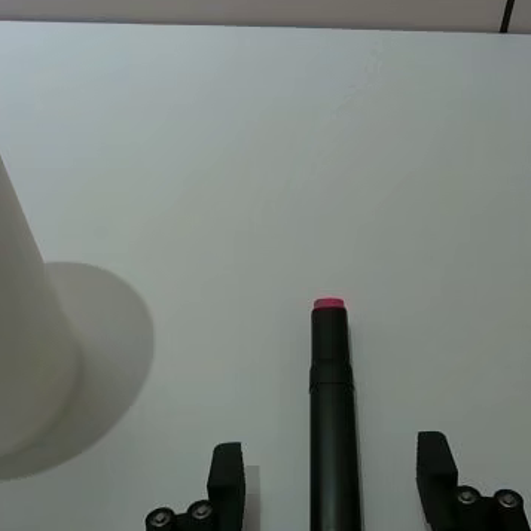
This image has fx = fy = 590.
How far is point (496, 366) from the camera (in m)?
0.23
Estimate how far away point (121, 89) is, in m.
0.33
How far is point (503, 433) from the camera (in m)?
0.22
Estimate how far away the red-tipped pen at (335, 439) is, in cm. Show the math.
Actual size ~ 1.6 cm
Opposite edges: (310, 439), (357, 439)
Size in pixels = 357 - 310 = 47 px
Distance = focal length * actual size / size in pixels = 590 * 1.6 / 47 = 20.1 cm
